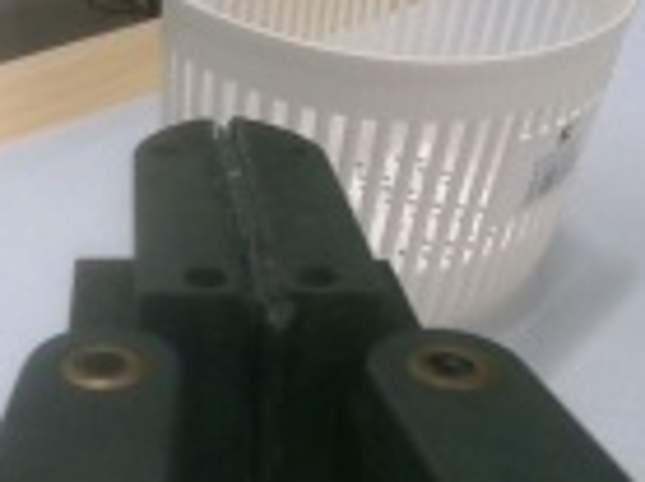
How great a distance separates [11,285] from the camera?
0.319m

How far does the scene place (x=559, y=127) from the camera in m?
0.302

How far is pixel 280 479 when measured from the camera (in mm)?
79

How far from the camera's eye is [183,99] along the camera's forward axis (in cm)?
29.2

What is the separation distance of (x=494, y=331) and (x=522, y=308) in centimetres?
1.9

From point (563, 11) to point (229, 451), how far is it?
1.036ft

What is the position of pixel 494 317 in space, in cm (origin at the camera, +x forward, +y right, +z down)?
(34.6, 5.3, 2.4)

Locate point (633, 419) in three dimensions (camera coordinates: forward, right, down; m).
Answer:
(0.317, 0.086, 0.050)

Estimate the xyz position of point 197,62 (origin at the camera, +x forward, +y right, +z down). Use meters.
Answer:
(0.278, -0.035, -0.050)

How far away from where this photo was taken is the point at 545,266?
1.235ft

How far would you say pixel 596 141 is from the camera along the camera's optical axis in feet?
1.513

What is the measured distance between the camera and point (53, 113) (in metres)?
0.459

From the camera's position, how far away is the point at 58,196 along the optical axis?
14.35 inches

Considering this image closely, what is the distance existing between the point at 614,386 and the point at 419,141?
0.105m

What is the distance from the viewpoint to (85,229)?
0.350 meters

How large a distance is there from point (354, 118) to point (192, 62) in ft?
0.162
